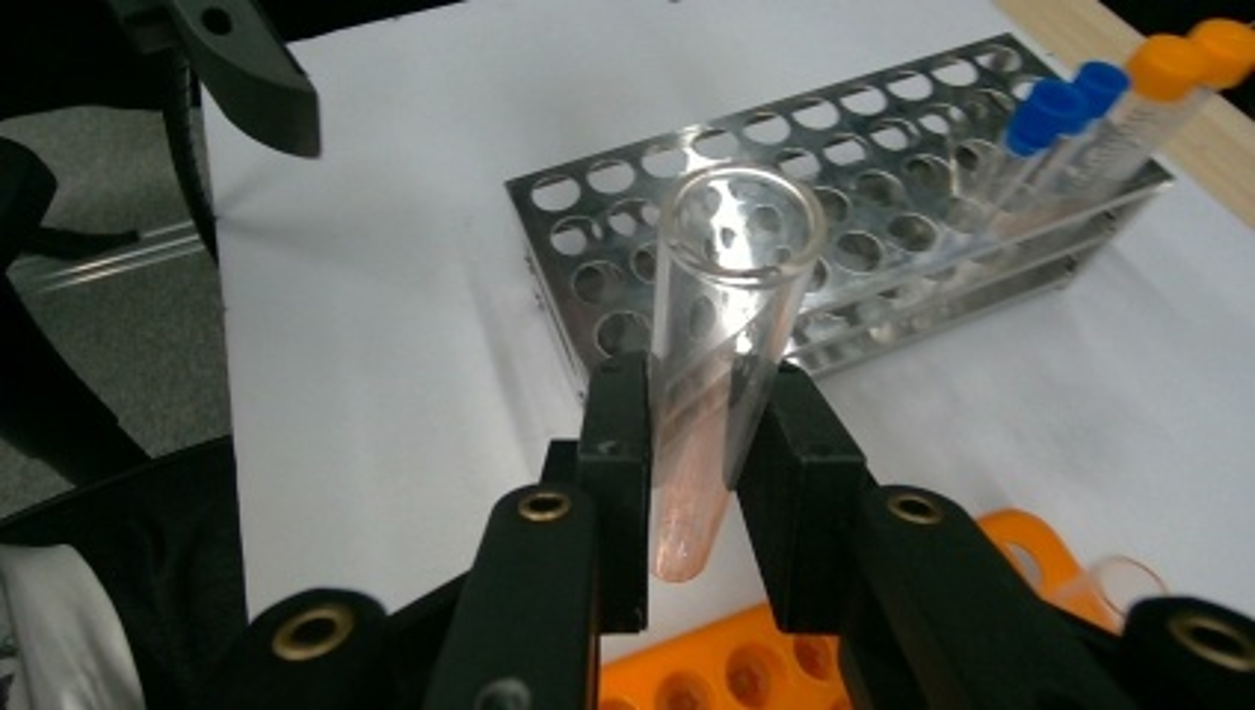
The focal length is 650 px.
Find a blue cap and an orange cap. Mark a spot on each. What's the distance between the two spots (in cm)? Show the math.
Blue cap: pixel (1052, 113), depth ≈ 19.6 cm
Orange cap: pixel (1164, 66), depth ≈ 20.1 cm
Gap in the image plane ≈ 4.2 cm
Depth gap = 20.1 - 19.6 = 0.5 cm
Straight-line distance = √(gap in the image plane² + depth gap²) = √(4.2² + 0.5²) = 4.2 cm
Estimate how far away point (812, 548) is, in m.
0.074
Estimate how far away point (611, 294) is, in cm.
23.0
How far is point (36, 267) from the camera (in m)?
1.204
